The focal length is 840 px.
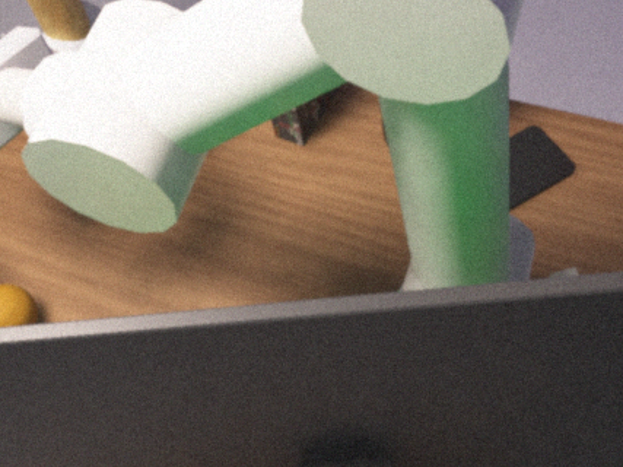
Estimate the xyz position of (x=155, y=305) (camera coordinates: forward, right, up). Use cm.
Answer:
(88.3, -16.5, -7.6)

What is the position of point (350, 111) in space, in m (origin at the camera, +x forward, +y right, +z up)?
(0.974, 0.046, 0.142)

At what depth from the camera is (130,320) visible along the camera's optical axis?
333 mm

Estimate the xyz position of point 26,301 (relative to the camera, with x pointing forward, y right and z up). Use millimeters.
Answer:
(858, -293, -70)

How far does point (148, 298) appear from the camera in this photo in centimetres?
88.9

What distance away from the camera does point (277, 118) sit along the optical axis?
3.060ft

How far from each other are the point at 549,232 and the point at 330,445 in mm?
468

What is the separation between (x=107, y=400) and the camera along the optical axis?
398 mm

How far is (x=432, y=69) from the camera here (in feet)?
1.359

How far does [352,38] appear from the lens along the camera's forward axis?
41.3 cm

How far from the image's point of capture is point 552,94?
197.3 centimetres

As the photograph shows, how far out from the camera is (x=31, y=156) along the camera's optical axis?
0.505 metres

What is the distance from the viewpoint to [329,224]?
903 mm
